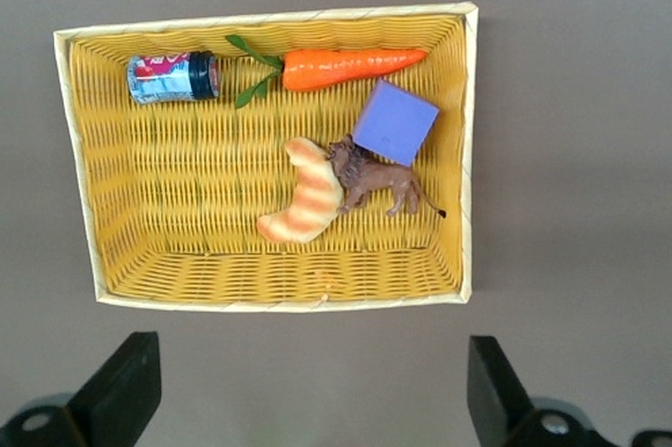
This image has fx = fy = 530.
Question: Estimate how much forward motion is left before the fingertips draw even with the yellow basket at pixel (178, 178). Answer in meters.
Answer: 0.406 meters

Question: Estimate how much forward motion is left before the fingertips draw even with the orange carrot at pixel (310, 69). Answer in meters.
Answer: 0.357 meters

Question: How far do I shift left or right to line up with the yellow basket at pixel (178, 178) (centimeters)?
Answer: 17.6 centimeters to the left

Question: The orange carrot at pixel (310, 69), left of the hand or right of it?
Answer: Left

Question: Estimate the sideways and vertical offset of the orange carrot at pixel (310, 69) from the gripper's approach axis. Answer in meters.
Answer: 0.028 meters to the left, 0.103 meters up

